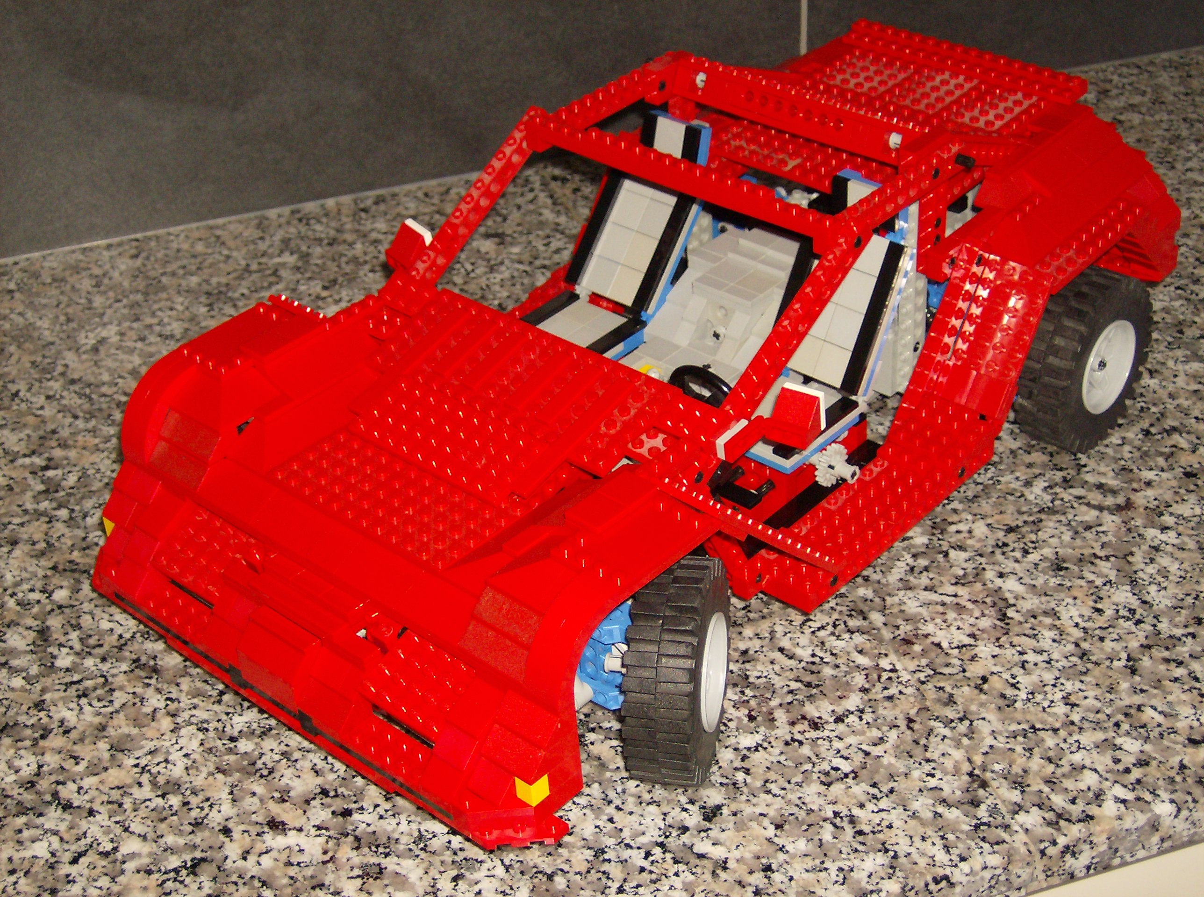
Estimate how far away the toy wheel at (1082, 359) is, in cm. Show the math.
Endpoints: (1118, 273), (1053, 444)
Real span ≈ 8.3 cm
Span in the image = √((1118 − 1053)² + (444 − 273)²) = 183 px
Focal length ≈ 1940 px
Depth = focal length × real span ÷ span in the image = 1940 × 8.3 ÷ 183 = 88.0 cm
